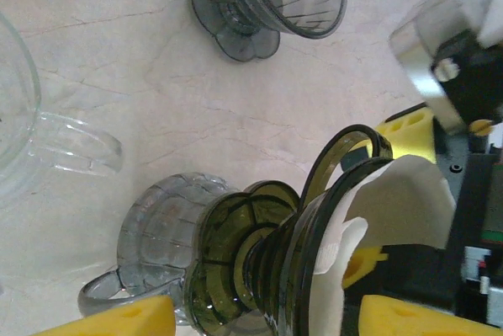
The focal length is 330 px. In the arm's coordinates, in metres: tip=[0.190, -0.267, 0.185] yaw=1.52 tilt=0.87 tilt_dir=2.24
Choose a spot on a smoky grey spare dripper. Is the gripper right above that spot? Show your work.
Smoky grey spare dripper: at (269, 10)
Spot straight below the gripper: (99, 256)
Gap right in the image ≈ 0.075 m
Gap up in the image ≈ 0.160 m
Image right, in the arm's axes = (cos(yaw), sin(yaw)) = (cos(1.52), sin(1.52)) = (0.051, 0.999)
Image up, in the arm's axes = (-sin(yaw), cos(yaw)) = (-0.999, 0.051)
Move = gap right * image right + gap up * image up = 0.075 * (0.051, 0.999) + 0.160 * (-0.999, 0.051) = (-0.156, 0.083) m
Target = tip + move = (0.190, -0.267) + (-0.156, 0.083) = (0.034, -0.184) m
Length of the move = sqrt((-0.156)^2 + 0.083^2) = 0.177 m
Lined up (within 0.02 m)? 0.177 >= 0.02, so no
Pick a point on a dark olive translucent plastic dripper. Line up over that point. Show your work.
Dark olive translucent plastic dripper: at (252, 272)
Spot straight below the gripper: (99, 256)
Gap right in the image ≈ 0.034 m
Gap up in the image ≈ 0.001 m
Image right, in the arm's axes = (cos(yaw), sin(yaw)) = (cos(1.52), sin(1.52)) = (0.051, 0.999)
Image up, in the arm's axes = (-sin(yaw), cos(yaw)) = (-0.999, 0.051)
Move = gap right * image right + gap up * image up = 0.034 * (0.051, 0.999) + 0.001 * (-0.999, 0.051) = (0.001, 0.034) m
Target = tip + move = (0.190, -0.267) + (0.001, 0.034) = (0.191, -0.233) m
Length of the move = sqrt(0.001^2 + 0.034^2) = 0.034 m
Already lined up (within 0.02 m)? 0.034 >= 0.02, so no
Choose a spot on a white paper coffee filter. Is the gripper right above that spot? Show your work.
White paper coffee filter: at (394, 207)
Spot straight below the gripper: (99, 256)
Gap right in the image ≈ 0.063 m
Gap up in the image ≈ 0.030 m
Image right, in the arm's axes = (cos(yaw), sin(yaw)) = (cos(1.52), sin(1.52)) = (0.051, 0.999)
Image up, in the arm's axes = (-sin(yaw), cos(yaw)) = (-0.999, 0.051)
Move = gap right * image right + gap up * image up = 0.063 * (0.051, 0.999) + 0.030 * (-0.999, 0.051) = (-0.027, 0.064) m
Target = tip + move = (0.190, -0.267) + (-0.027, 0.064) = (0.163, -0.203) m
Length of the move = sqrt((-0.027)^2 + 0.064^2) = 0.069 m
Lined up (within 0.02 m)? 0.069 >= 0.02, so no
